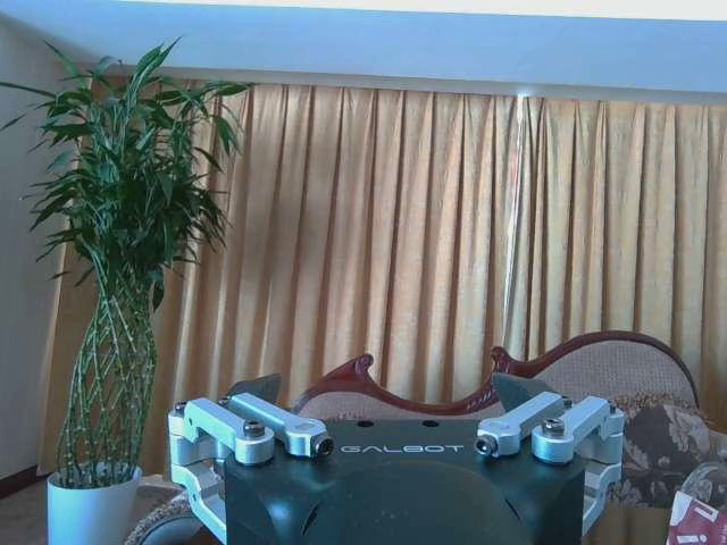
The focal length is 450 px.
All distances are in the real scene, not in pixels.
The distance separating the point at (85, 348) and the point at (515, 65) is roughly 2.21 m.
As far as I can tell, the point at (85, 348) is 1.69 m from the camera.
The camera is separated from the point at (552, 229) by 2.44 m.
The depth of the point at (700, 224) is 2.40 m.
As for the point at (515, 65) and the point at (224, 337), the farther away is the point at (224, 337).
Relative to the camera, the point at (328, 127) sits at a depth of 2.54 m.
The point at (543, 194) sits 2.46 m from the camera.
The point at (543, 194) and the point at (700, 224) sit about 0.85 m from each other.
